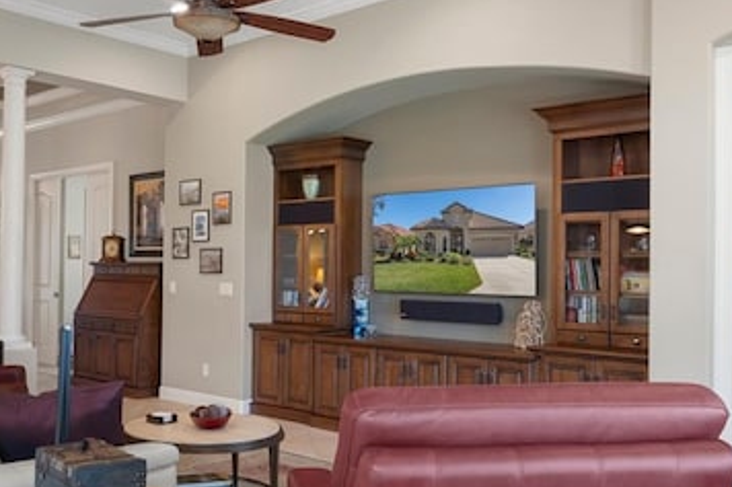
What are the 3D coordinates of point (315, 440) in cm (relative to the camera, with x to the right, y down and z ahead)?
(-37, 144, 562)

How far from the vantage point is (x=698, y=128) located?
14.2 ft

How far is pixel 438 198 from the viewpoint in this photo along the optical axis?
20.3ft

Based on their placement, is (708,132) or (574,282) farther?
(574,282)

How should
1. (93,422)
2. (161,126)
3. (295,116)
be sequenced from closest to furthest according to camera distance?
1. (93,422)
2. (295,116)
3. (161,126)

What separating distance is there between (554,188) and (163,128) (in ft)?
14.5

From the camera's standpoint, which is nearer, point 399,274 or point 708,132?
point 708,132

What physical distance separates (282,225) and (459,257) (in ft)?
5.39

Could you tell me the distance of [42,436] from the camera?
2.33 meters

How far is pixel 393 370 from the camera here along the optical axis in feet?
18.9

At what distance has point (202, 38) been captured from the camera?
392 centimetres

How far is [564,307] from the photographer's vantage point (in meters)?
5.33

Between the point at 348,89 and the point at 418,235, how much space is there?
4.18 feet

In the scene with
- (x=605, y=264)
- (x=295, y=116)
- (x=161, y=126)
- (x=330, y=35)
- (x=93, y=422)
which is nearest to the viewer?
(x=93, y=422)

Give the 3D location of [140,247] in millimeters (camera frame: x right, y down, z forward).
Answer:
(-2442, 43, 8176)

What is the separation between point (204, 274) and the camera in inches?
269

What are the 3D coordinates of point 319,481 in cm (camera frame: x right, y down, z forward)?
(-15, 75, 242)

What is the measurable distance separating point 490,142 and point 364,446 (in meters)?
4.71

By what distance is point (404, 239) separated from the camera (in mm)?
6333

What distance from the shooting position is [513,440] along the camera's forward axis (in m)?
1.77

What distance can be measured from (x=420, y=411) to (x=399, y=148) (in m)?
5.06

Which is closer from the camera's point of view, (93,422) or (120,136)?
(93,422)

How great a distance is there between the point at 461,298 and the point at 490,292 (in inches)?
11.5
